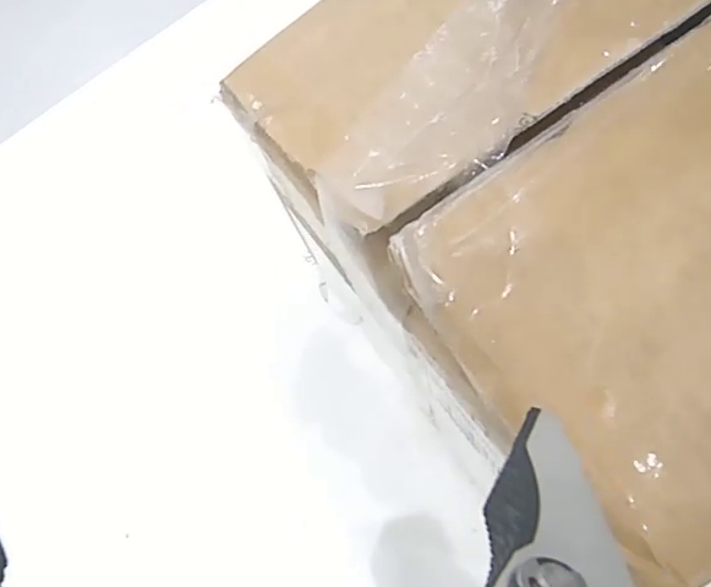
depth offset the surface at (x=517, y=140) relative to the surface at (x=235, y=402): -6.3 inches.
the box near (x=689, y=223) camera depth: 7.2 inches.
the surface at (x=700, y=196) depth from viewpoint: 7.3 inches.
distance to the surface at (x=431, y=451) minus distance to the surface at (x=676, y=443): 6.7 inches.
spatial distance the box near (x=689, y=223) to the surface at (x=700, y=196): 0.3 inches.
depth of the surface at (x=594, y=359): 6.7 inches.
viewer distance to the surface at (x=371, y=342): 14.4 inches.
